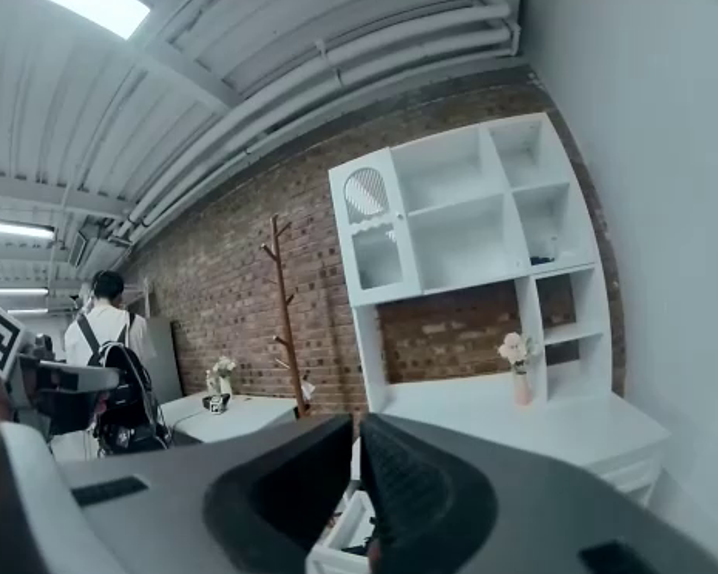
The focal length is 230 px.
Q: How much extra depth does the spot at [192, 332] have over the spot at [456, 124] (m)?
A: About 0.75 m.
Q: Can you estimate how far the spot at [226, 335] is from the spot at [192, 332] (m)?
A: About 0.54 m.
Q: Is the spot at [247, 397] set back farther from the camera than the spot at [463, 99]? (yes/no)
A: Yes.
